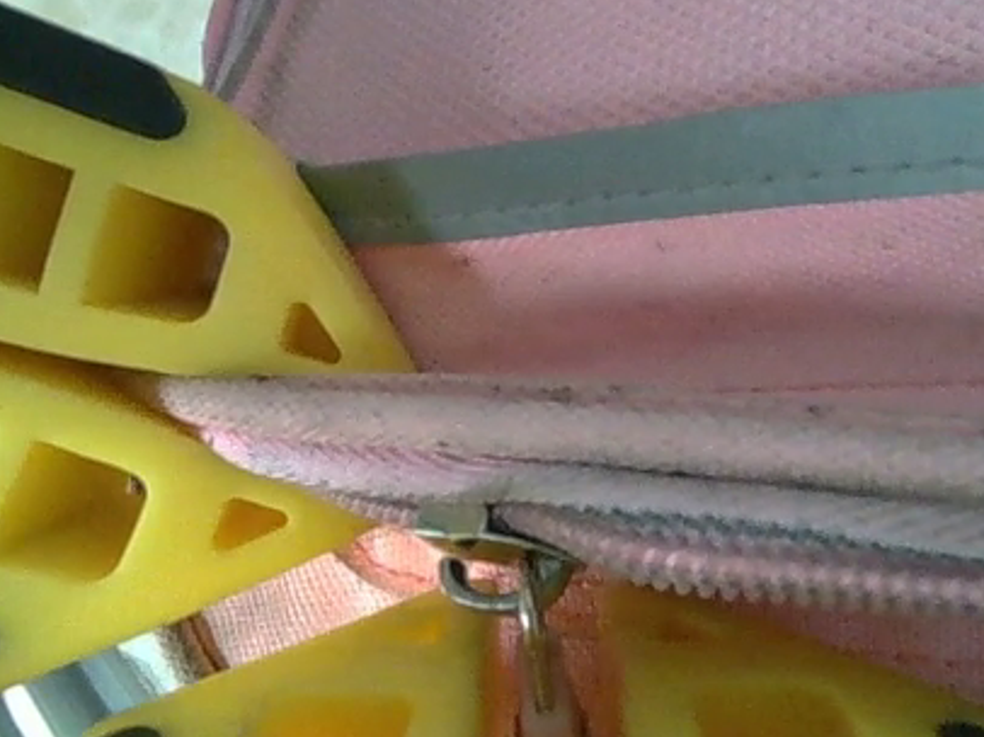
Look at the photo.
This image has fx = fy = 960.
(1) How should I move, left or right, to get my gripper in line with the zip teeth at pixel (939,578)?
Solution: right
